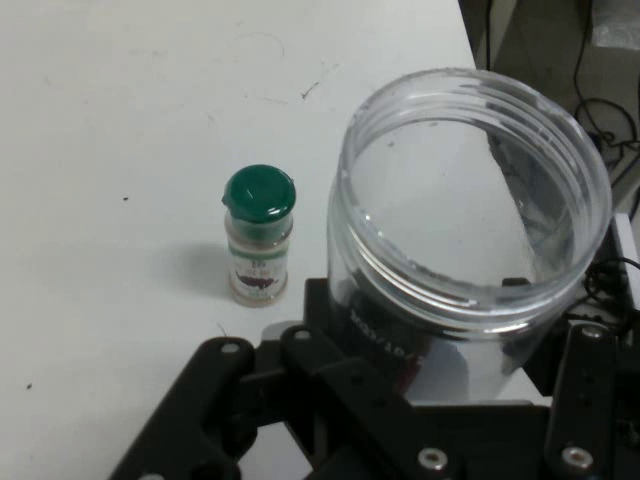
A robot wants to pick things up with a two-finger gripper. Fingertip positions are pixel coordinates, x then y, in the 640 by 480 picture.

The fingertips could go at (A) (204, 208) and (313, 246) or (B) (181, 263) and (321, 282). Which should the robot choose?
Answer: A

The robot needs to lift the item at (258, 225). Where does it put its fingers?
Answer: [[205, 225], [313, 222]]

